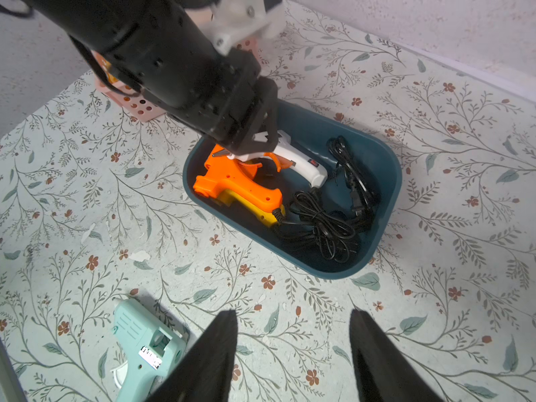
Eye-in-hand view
the on-screen vertical direction for getting the pale blue-green glue gun at (153, 346) to the orange gun at (226, 183) is up
From the orange gun at (226, 183), the jaws are off to the right as seen in the photo.
Horizontal direction the pale blue-green glue gun at (153, 346) must be moved in the image to align with the gripper: right.
